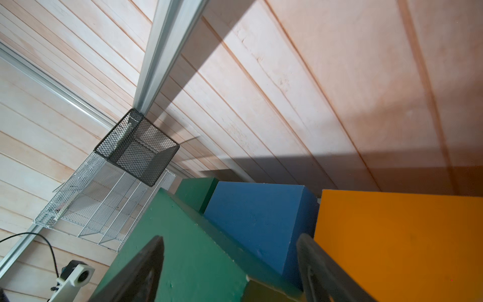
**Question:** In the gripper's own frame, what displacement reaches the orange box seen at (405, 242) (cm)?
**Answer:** right 15.1, down 4.7, forward 3.8

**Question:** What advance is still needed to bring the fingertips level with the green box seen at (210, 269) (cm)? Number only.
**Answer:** 3.7

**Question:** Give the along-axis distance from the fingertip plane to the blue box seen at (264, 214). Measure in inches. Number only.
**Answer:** 5.7

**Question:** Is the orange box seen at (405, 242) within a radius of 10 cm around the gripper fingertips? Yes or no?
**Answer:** no

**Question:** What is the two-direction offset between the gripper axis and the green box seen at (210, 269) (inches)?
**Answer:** left 0.9, down 3.4

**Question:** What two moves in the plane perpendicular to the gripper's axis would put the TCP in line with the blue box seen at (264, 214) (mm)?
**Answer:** right 51, down 130

